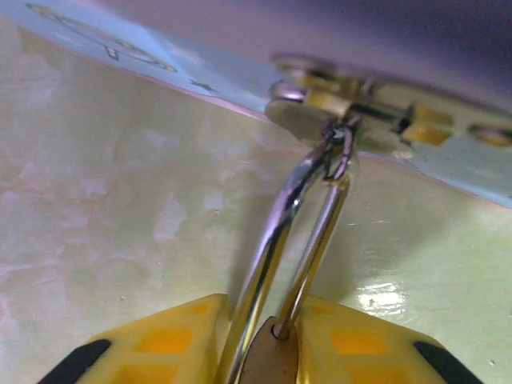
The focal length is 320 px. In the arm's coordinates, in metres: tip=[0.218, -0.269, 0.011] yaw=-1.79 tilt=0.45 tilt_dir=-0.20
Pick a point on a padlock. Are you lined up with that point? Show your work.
Padlock: at (270, 362)
Where the gripper would land: (259, 290)
Offset right in the image: about 0.003 m
Offset up in the image: about -0.008 m
Image right, in the arm's axes = (cos(yaw), sin(yaw)) = (cos(-1.79), sin(-1.79)) = (-0.217, -0.976)
Image up, in the arm's axes = (-sin(yaw), cos(yaw)) = (0.976, -0.217)
Move = offset right * image right + offset up * image up = 0.003 * (-0.217, -0.976) + (-0.008) * (0.976, -0.217) = (-0.008, -0.001) m
Target = tip + move = (0.218, -0.269) + (-0.008, -0.001) = (0.210, -0.270) m
Distance to move = sqrt((-0.008)^2 + (-0.001)^2) = 0.008 m
Lined up (within 0.02 m)? 0.008 < 0.02, so yes
